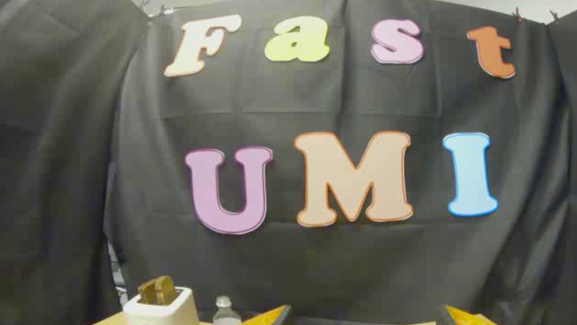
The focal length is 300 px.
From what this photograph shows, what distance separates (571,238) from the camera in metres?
0.66

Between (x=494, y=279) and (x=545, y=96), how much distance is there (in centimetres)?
83.2

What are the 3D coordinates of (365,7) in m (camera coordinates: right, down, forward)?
(0.271, -0.767, 1.105)

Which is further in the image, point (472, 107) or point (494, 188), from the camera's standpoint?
point (472, 107)

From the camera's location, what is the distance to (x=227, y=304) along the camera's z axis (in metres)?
0.56

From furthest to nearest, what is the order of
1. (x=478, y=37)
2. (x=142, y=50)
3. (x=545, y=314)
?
(x=142, y=50) → (x=478, y=37) → (x=545, y=314)

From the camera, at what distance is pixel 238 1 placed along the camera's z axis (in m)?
1.19

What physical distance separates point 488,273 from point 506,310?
185 millimetres

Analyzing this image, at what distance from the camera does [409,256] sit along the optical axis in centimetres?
80.6

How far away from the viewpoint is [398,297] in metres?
0.78

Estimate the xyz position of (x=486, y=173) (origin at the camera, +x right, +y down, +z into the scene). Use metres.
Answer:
(0.635, 0.029, 0.828)

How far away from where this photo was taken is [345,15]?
1.10 metres

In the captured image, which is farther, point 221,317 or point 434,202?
point 434,202

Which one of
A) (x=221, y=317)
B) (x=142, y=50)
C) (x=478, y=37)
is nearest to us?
(x=221, y=317)

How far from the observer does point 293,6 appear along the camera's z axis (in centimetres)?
114.9

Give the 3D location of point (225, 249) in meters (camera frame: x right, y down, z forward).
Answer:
(-0.213, 0.306, 0.923)

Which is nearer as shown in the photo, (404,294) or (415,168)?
(404,294)

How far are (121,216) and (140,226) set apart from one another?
0.10 m

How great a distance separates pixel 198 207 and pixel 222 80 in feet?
1.70

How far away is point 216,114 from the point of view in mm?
1037

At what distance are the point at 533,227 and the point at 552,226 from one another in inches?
3.56

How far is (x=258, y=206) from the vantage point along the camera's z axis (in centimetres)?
93.6

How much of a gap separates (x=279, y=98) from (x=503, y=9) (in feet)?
5.07
